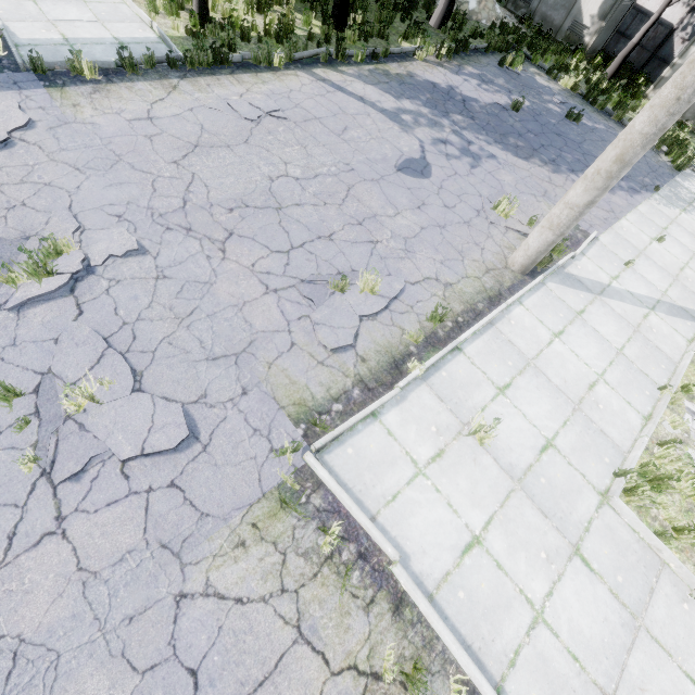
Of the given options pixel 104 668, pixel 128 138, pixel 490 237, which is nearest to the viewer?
pixel 104 668

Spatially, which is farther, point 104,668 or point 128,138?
point 128,138

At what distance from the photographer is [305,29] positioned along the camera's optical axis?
1090 centimetres

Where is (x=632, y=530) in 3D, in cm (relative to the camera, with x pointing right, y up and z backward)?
(400, -256, -487)

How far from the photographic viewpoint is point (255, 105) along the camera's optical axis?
26.0 ft

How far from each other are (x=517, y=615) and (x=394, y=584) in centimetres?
150

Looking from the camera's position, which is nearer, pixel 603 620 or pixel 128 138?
pixel 603 620

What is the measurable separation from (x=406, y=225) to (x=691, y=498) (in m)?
6.60

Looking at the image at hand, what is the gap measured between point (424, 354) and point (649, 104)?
15.1 feet

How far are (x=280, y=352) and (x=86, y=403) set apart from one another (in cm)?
232

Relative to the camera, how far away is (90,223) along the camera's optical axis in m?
5.23

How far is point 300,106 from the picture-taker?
27.7 ft

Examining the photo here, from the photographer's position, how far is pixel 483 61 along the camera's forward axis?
13.6m

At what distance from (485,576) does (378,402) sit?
7.81 ft

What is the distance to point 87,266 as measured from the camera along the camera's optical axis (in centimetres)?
486

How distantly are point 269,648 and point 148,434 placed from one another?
2.48 meters

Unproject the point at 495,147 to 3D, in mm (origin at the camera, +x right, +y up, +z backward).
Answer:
(4269, 5770, -10008)

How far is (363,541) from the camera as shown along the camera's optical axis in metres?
3.96

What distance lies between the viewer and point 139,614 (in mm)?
3193

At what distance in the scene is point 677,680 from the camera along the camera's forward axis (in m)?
4.03

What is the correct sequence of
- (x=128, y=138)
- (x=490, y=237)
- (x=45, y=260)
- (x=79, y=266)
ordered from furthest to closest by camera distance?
(x=490, y=237), (x=128, y=138), (x=79, y=266), (x=45, y=260)

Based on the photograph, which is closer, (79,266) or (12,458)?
(12,458)

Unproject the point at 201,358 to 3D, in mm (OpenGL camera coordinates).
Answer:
(-1926, -150, -4582)
